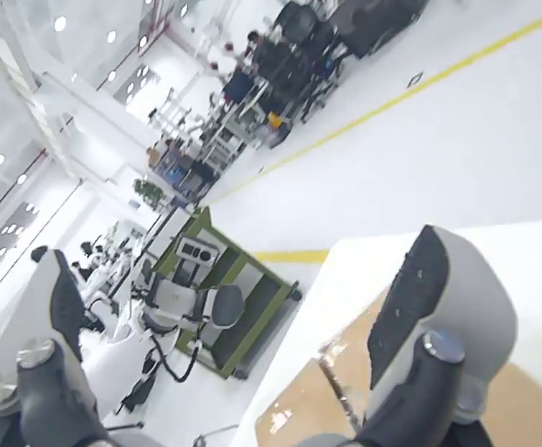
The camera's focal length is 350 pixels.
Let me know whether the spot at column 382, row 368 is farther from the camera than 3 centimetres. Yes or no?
Yes
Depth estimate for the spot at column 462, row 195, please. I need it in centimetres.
148 centimetres
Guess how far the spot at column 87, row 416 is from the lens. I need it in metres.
0.06 metres
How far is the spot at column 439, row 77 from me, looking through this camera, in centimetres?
231 centimetres
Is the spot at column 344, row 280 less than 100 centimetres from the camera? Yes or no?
Yes
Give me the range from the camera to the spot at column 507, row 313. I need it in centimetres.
8 centimetres
